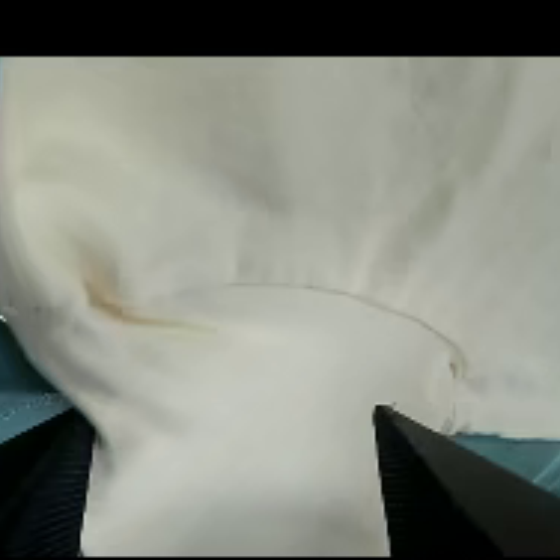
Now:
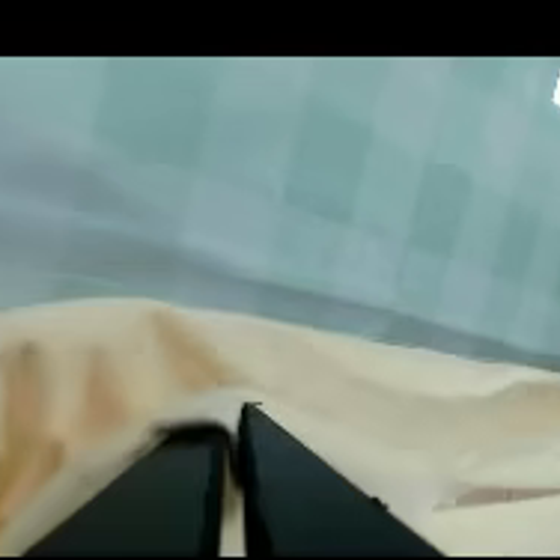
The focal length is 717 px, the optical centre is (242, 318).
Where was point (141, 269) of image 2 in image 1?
out of view
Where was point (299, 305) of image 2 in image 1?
out of view
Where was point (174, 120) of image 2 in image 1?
out of view
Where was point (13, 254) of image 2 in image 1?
out of view
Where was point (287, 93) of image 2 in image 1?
out of view
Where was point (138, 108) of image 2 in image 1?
out of view
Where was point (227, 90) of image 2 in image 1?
out of view
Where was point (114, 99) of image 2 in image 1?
out of view
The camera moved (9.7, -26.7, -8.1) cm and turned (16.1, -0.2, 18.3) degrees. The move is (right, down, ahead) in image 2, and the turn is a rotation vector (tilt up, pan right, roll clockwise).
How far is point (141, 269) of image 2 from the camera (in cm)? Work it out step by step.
In image 1: out of view, so can't triangulate
Depth: about 21.0 cm
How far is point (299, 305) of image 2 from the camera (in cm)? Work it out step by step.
In image 1: out of view, so can't triangulate
Depth: about 25.8 cm
